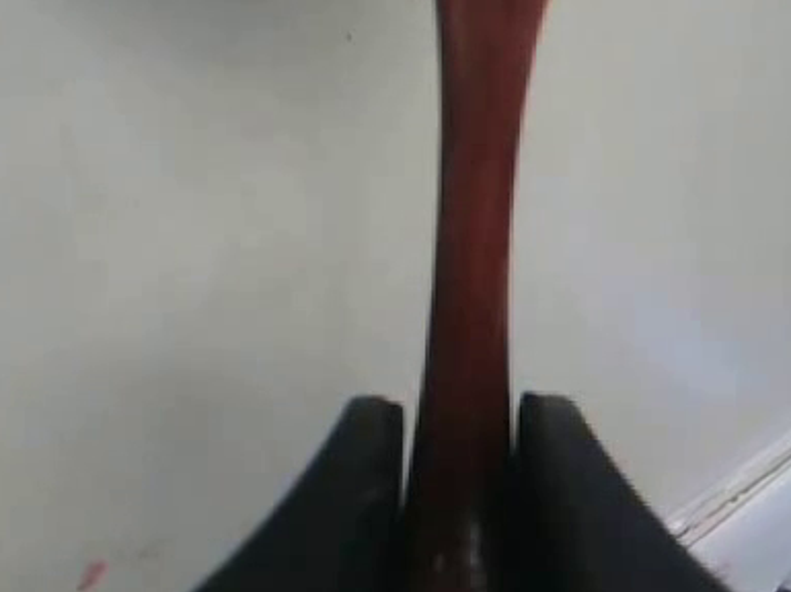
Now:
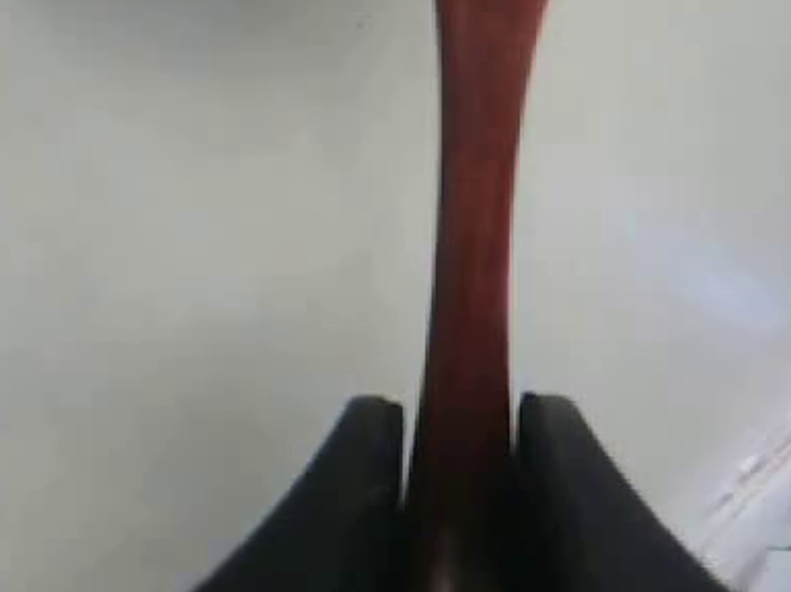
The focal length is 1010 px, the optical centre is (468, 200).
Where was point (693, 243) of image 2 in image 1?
[646, 296]
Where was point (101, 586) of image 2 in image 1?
[24, 527]
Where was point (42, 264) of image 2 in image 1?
[18, 207]
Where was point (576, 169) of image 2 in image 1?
[539, 205]
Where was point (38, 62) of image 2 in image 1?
[44, 21]
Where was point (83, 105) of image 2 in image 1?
[79, 67]
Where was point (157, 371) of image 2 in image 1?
[109, 327]
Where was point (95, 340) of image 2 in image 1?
[56, 287]
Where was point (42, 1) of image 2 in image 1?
out of view
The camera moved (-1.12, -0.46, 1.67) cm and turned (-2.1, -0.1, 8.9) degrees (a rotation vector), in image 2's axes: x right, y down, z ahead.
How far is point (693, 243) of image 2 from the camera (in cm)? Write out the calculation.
In image 1: (646, 296)
Lens distortion: small
Corrected for the turn = (646, 296) rotated by (2.1, 0.1, -8.9) degrees = (657, 230)
Shift in x = 657 − 693 = -36 px
Pixels from centre = 657 − 468 = 189 px
Depth = (focal length × move right − pixels from centre × move ahead) ÷ shift = (1010 × (-1.12) − 189 × 1.67) ÷ (-36) = (-1131.2 − 315.63) ÷ (-36) = -1446.83 ÷ (-36) = 40.2 cm
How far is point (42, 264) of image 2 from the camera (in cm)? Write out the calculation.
In image 1: (18, 207)
Lens distortion: small
Corrected for the turn = (18, 207) rotated by (2.1, 0.1, -8.9) degrees = (24, 239)
Shift in y = 239 − 264 = -25 px
Pixels from centre = 239 − 200 = 39 px
Depth = (focal length × move down − pixels from centre × move ahead) ÷ shift = (1010 × (-0.46) − 39 × 1.67) ÷ (-25) = (-464.6 − 65.13) ÷ (-25) = -529.73 ÷ (-25) = 21.2 cm
